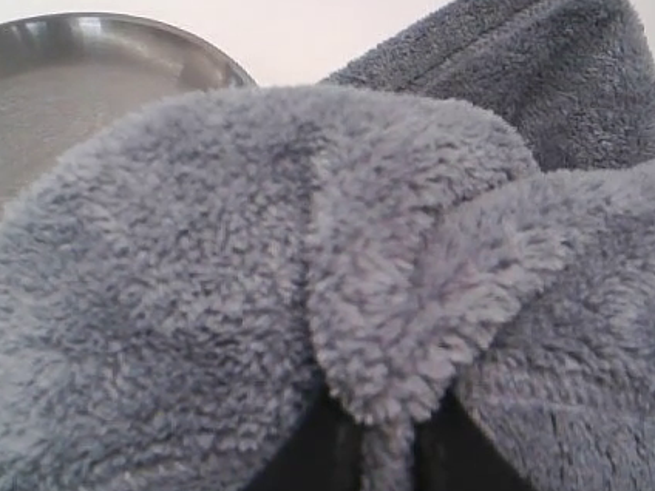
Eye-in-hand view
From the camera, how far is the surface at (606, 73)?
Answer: 0.287 metres
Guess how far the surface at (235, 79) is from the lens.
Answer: 0.351 metres
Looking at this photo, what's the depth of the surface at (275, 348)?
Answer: 0.098 metres
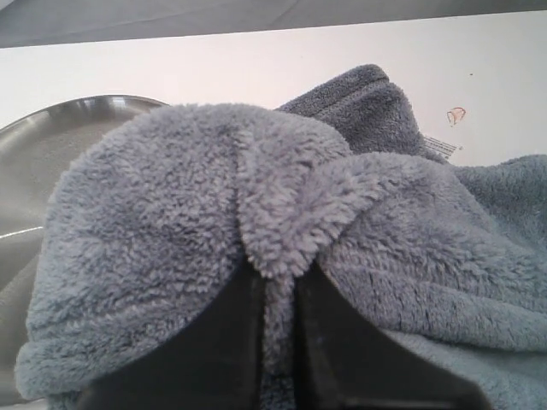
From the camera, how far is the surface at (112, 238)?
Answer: 0.104 metres
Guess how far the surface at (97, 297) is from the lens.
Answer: 0.100 metres
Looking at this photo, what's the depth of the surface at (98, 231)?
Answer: 0.105 metres
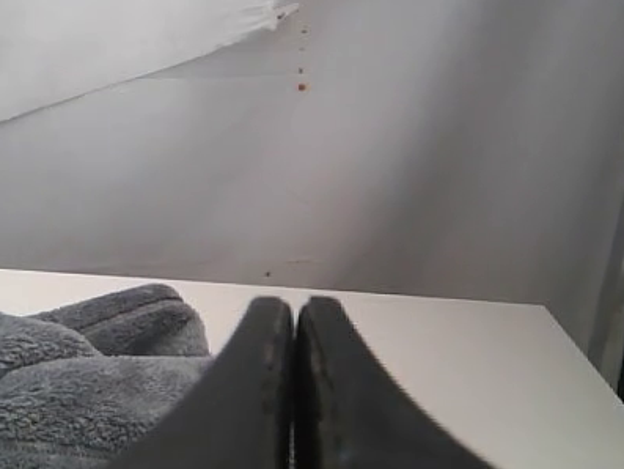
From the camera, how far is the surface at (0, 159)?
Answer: 0.936 metres
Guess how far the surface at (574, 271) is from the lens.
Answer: 1.084 metres
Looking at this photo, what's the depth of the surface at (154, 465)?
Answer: 0.071 metres
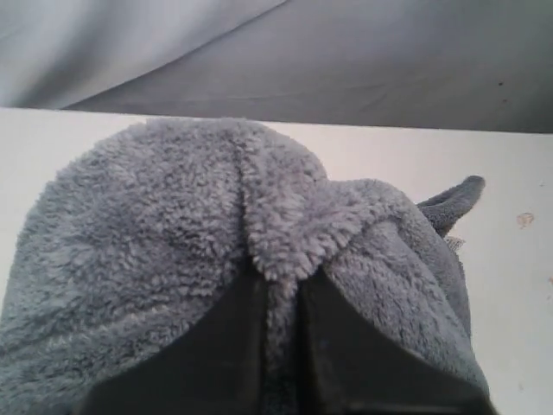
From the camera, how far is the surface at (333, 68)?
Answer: 0.825 metres
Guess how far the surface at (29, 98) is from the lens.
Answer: 1.101 metres
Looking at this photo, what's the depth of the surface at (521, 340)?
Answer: 0.339 metres
